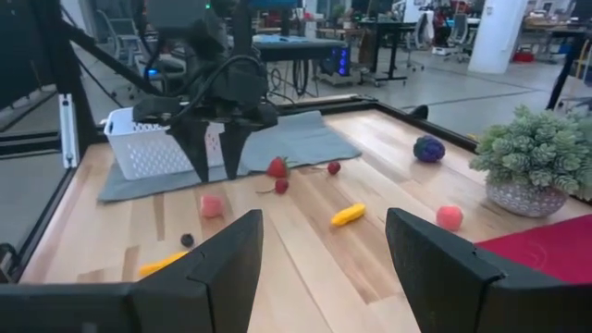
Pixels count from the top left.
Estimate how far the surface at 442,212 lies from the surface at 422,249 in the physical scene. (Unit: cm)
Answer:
roughly 35 cm
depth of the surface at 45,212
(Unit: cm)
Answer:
roughly 41 cm
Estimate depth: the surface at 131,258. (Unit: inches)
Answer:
roughly 13 in
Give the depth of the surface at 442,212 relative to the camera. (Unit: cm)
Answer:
roughly 39 cm
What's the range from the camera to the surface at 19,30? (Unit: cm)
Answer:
roughly 346 cm
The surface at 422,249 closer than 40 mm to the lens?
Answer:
no
